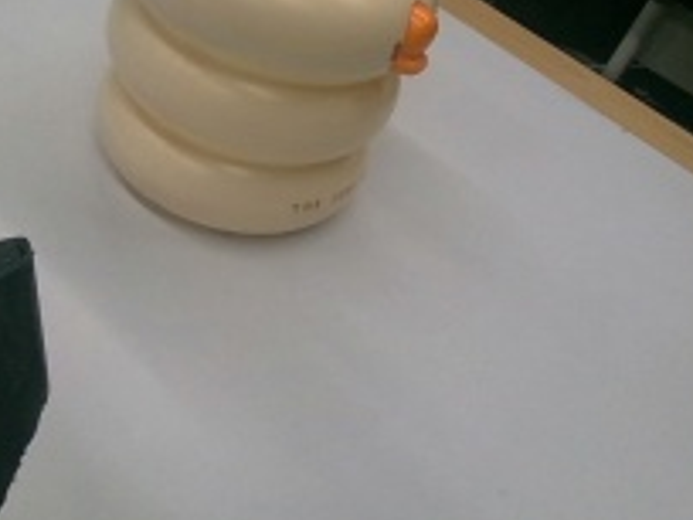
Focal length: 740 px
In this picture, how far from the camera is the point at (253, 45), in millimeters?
Around 206 millimeters
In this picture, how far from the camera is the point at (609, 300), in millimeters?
Around 314 millimeters
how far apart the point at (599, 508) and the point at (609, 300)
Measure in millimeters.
Around 102 millimeters
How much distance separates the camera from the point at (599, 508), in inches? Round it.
Around 9 inches
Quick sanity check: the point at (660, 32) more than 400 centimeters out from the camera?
Nope
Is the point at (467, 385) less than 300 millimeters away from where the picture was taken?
Yep
